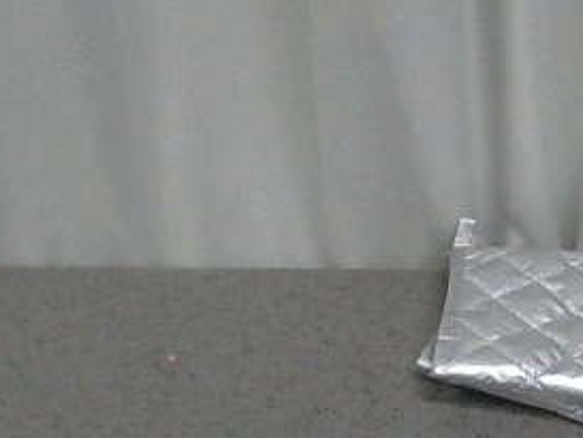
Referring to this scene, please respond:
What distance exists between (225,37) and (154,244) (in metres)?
0.169

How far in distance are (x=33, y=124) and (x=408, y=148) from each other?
26.3 cm

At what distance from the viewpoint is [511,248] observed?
23.01 inches

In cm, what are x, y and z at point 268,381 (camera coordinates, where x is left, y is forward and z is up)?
(1.4, 52.8, -10.1)

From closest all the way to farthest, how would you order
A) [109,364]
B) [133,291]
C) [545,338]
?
[545,338] < [109,364] < [133,291]

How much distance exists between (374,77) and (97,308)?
0.815ft

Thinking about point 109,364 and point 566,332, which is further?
point 109,364

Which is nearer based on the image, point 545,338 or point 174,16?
point 545,338

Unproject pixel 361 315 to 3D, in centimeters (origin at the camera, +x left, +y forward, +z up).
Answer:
(-4.9, 59.1, -6.7)

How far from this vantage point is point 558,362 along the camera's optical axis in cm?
47.7

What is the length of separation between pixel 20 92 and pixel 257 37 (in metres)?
0.170

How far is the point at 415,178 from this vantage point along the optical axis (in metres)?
0.611

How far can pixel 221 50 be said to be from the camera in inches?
23.11

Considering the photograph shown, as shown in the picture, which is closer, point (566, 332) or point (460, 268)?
point (566, 332)

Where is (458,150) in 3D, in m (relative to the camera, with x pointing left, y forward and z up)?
(-0.117, 0.599, 0.047)

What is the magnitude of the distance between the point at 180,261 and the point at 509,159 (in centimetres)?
25.8

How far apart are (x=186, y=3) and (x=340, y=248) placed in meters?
0.202

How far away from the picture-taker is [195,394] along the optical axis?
52.0cm

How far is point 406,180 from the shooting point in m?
0.613

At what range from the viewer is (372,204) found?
62.3 centimetres

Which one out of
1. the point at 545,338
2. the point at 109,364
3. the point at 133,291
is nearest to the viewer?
the point at 545,338

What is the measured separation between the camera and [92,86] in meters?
0.609

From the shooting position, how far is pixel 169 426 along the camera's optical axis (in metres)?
0.495
